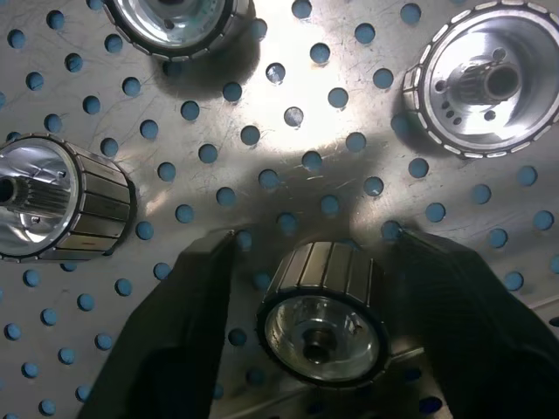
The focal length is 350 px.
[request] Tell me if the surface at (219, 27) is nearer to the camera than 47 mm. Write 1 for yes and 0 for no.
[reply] 0
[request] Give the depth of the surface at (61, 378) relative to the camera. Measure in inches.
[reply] About 4.6 in.
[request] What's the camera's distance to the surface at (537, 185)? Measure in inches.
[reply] About 4.0 in.
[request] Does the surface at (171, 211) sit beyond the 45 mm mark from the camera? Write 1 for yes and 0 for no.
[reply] 1
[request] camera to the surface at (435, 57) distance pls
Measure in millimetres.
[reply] About 85 mm.
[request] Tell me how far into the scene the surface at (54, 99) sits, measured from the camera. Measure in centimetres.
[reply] About 11.0 cm.
